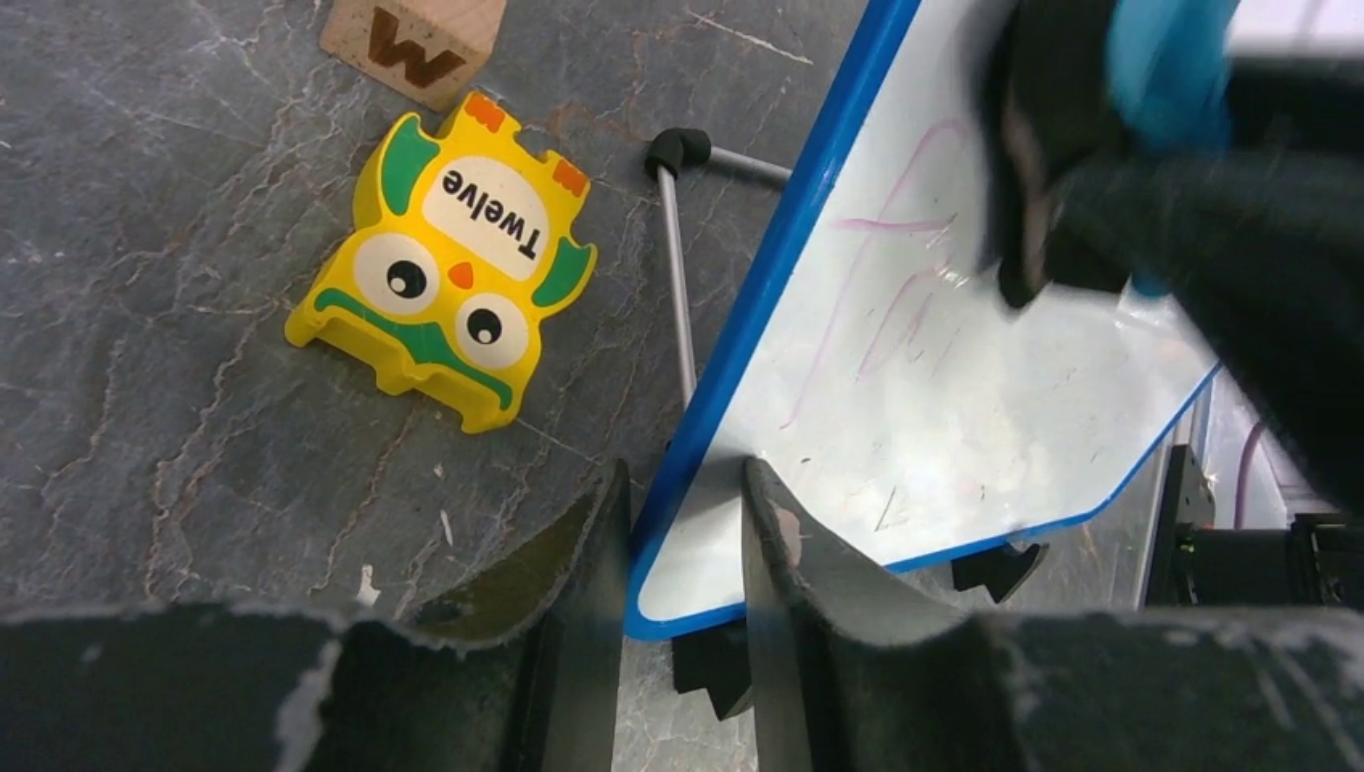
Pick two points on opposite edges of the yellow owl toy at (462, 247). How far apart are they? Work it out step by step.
True span ≈ 6.6 cm
Edge pixels: (388, 393), (517, 143)
Apparent span = √((517 - 388)² + (393 - 143)²) = 281 px
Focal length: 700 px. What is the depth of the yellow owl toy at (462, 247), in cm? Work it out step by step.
Depth = focal length × true span / apparent span = 700 × 6.6 / 281 = 16.4 cm
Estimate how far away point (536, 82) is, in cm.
19.4
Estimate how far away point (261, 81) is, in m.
0.148
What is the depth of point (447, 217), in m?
0.151
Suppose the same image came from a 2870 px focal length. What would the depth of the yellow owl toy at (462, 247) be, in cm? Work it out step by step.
Depth = focal length × true span / apparent span = 2870 × 6.6 / 281 = 67.4 cm
